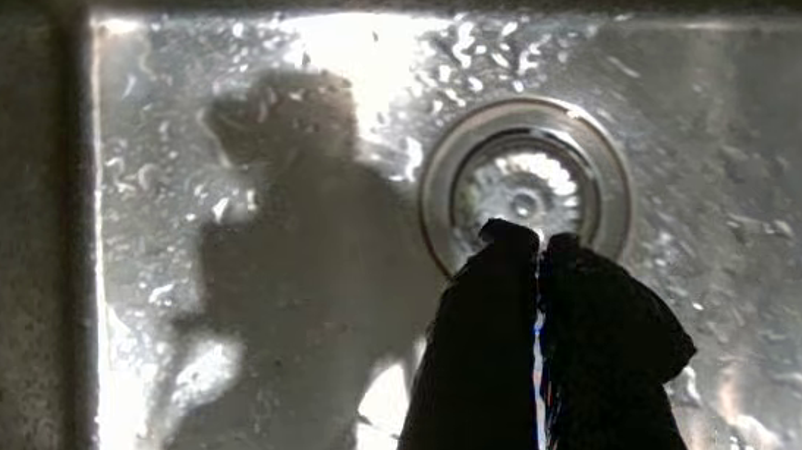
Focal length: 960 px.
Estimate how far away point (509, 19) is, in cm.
51.1
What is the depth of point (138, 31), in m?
0.50
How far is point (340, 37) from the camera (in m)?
0.51
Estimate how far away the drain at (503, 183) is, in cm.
52.2
